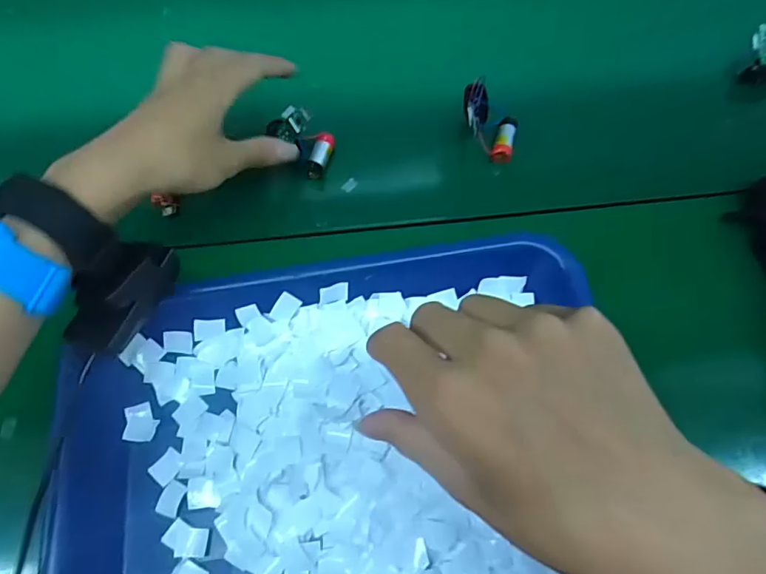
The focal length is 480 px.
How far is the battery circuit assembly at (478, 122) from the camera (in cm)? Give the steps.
Endpoints: (466, 85), (512, 155)
True span ≈ 6.8 cm
Span in pixels = √((512 - 466)² + (155 - 85)²) = 84 px
Depth = focal length × true span / span in pixels = 480 × 6.8 / 84 = 38.9 cm
